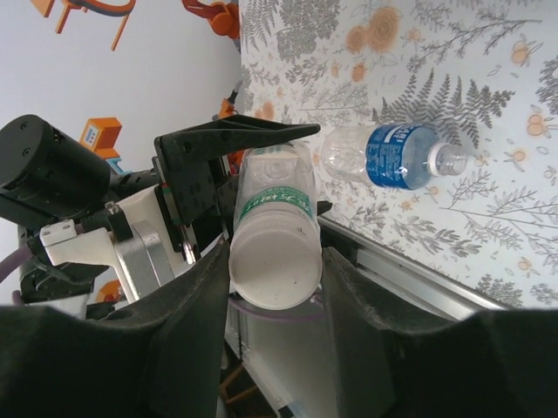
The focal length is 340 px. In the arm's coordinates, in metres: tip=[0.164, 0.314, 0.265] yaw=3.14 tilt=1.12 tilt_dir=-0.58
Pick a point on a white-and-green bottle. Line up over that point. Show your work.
White-and-green bottle: at (275, 205)
Where the gripper would land: (276, 251)
Offset right in the picture ≈ -0.012 m
Offset up in the picture ≈ 0.017 m
Picture right, in the arm's axes = (cos(yaw), sin(yaw)) = (cos(3.14), sin(3.14)) = (-1.000, 0.002)
Picture up, in the arm's axes = (-sin(yaw), cos(yaw)) = (-0.002, -1.000)
Move = offset right · picture right + offset up · picture up = -0.012 · (-1.000, 0.002) + 0.017 · (-0.002, -1.000) = (0.012, -0.017) m
Goal = tip + move = (0.164, 0.314) + (0.012, -0.017) = (0.176, 0.297) m
Distance to move = √(0.012² + (-0.017)²) = 0.021 m
Lined up before moving (within 0.02 m)? 0.021 ≥ 0.02, so no
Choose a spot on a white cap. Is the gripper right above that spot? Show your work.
White cap: at (273, 268)
Where the gripper would land: (276, 251)
Offset right in the picture ≈ 0.005 m
Offset up in the picture ≈ -0.005 m
Picture right, in the arm's axes = (cos(yaw), sin(yaw)) = (cos(3.14), sin(3.14)) = (-1.000, 0.002)
Picture up, in the arm's axes = (-sin(yaw), cos(yaw)) = (-0.002, -1.000)
Move = offset right · picture right + offset up · picture up = 0.005 · (-1.000, 0.002) + (-0.005) · (-0.002, -1.000) = (-0.005, 0.005) m
Goal = tip + move = (0.164, 0.314) + (-0.005, 0.005) = (0.159, 0.319) m
Distance to move = √((-0.005)² + 0.005²) = 0.007 m
Lined up (within 0.02 m)? 0.007 < 0.02, so yes
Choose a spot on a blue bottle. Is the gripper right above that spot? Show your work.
Blue bottle: at (392, 157)
Where the gripper would land: (276, 251)
Offset right in the picture ≈ -0.109 m (as if seen from straight overhead; perspective puts the point's pixel right of the landing spot)
Offset up in the picture ≈ 0.003 m
Picture right, in the arm's axes = (cos(yaw), sin(yaw)) = (cos(3.14), sin(3.14)) = (-1.000, 0.002)
Picture up, in the arm's axes = (-sin(yaw), cos(yaw)) = (-0.002, -1.000)
Move = offset right · picture right + offset up · picture up = -0.109 · (-1.000, 0.002) + 0.003 · (-0.002, -1.000) = (0.109, -0.003) m
Goal = tip + move = (0.164, 0.314) + (0.109, -0.003) = (0.273, 0.311) m
Distance to move = √(0.109² + (-0.003)²) = 0.109 m
Lined up (within 0.02 m)? 0.109 ≥ 0.02, so no
